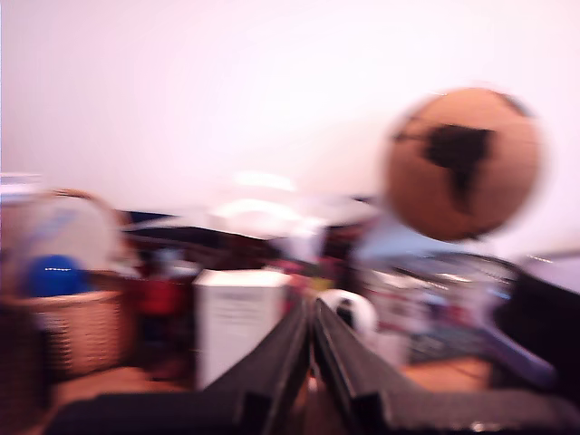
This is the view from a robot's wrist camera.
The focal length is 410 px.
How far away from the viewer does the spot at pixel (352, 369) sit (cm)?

8.6 cm

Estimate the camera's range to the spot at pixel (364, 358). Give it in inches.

3.6 in

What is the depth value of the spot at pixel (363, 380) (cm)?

8.2 cm

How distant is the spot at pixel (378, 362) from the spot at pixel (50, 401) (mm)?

426 mm

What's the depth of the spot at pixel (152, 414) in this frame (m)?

0.055 m

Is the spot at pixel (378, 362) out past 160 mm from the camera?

no

